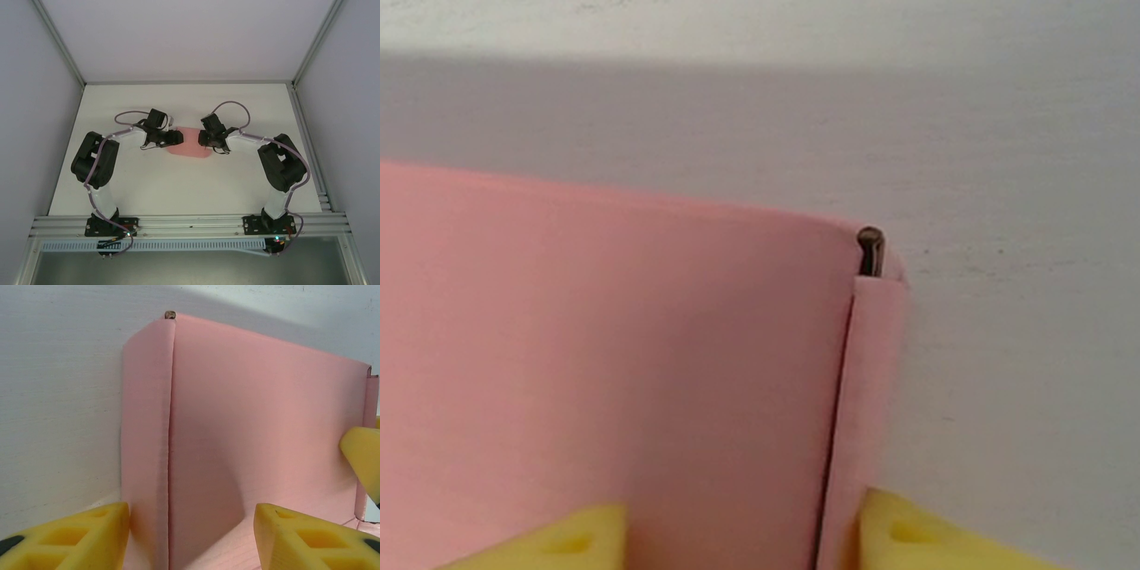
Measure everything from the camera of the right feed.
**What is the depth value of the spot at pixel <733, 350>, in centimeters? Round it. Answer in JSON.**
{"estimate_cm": 12}

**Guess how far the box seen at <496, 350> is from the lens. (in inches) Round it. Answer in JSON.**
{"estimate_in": 5}

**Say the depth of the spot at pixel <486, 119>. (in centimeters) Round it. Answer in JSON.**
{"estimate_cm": 14}

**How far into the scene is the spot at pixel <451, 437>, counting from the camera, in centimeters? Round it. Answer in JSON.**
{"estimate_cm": 13}

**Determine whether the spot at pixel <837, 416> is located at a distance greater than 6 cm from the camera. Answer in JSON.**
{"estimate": true}

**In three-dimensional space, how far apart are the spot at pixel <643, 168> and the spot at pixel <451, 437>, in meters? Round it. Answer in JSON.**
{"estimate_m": 0.06}

